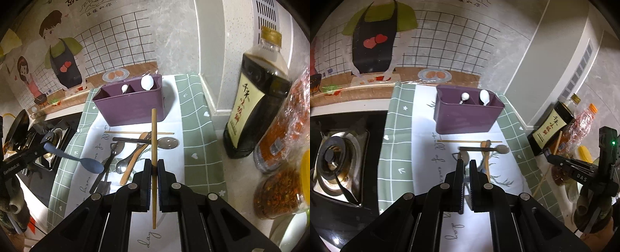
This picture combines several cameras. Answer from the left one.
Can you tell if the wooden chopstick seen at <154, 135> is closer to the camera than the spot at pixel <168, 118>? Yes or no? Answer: yes
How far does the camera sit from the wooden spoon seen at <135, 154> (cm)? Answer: about 27.5 centimetres
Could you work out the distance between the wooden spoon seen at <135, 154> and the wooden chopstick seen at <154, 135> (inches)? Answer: about 6.5 inches
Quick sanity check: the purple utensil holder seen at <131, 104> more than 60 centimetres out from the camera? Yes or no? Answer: no
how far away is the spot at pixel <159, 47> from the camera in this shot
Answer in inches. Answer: about 12.3 inches
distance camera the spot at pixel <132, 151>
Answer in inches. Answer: about 11.4 inches
